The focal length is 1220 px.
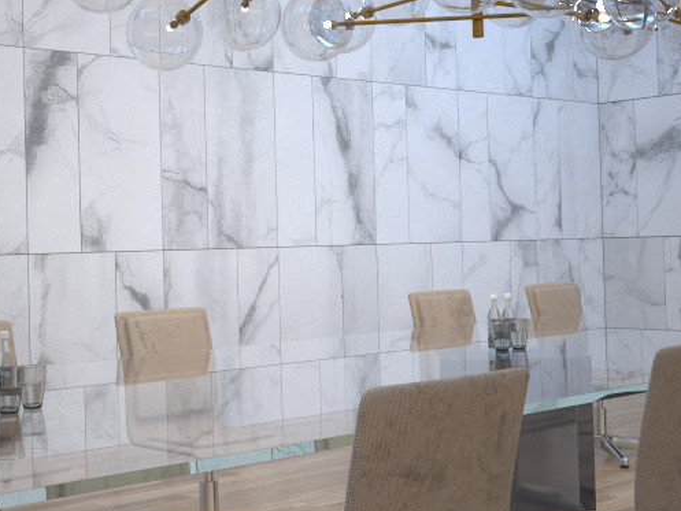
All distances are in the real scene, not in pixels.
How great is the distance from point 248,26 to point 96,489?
8.24 feet

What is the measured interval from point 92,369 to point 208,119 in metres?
4.07

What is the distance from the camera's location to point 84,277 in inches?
296

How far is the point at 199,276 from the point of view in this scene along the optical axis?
813 centimetres

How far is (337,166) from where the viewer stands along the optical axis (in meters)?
9.05

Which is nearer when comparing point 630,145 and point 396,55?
point 396,55

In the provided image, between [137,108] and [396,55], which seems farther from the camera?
[396,55]

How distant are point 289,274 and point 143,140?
155 centimetres

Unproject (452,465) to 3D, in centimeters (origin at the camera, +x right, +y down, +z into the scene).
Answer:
(22, 42, 246)

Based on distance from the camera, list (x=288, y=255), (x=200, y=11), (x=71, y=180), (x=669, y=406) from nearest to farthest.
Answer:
(x=669, y=406) → (x=71, y=180) → (x=200, y=11) → (x=288, y=255)

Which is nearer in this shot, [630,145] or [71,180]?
[71,180]

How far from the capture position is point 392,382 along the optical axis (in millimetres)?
3731

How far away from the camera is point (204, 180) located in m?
8.17

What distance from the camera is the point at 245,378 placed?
12.9 feet

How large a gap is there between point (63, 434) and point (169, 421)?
29 cm

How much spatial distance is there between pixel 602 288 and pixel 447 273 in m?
2.17

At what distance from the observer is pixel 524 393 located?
2.60 metres

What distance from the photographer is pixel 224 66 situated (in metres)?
8.30

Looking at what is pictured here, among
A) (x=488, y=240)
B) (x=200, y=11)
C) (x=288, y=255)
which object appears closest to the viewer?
(x=200, y=11)

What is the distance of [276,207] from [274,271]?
0.46 m

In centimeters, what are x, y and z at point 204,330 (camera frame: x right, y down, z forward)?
(-61, 34, 544)

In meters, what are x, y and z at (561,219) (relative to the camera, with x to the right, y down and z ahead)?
(1.96, -0.32, 10.96)

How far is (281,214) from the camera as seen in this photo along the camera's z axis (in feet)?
28.4
